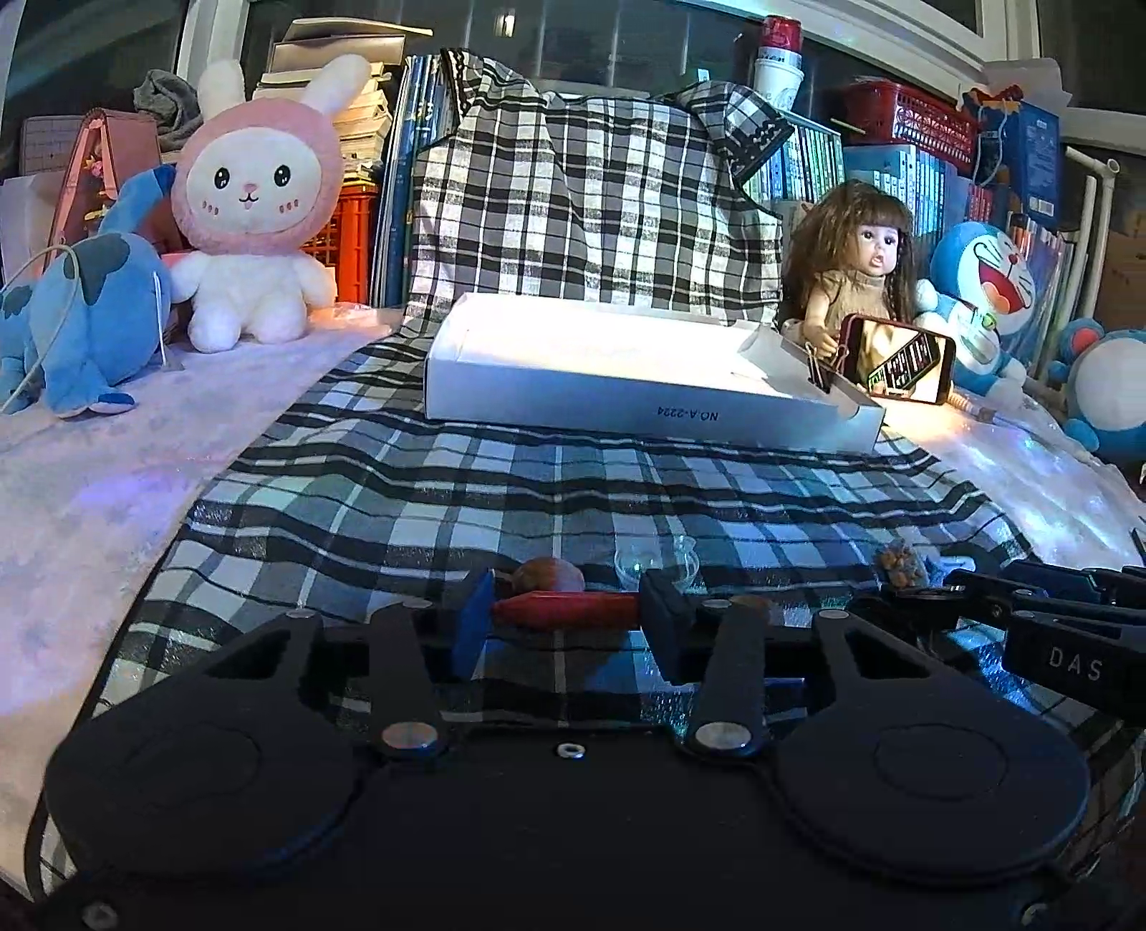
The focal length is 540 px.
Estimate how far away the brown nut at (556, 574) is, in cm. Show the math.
Real size ≈ 2.4 cm
Endpoints: (512, 576), (581, 573)
Size in the image = √((581 - 512)² + (576 - 573)²) = 69 px
Depth = focal length × real size / size in the image = 540 × 2.4 / 69 = 18.8 cm
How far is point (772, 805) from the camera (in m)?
0.05
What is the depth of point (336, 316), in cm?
50.2
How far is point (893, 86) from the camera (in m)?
0.51
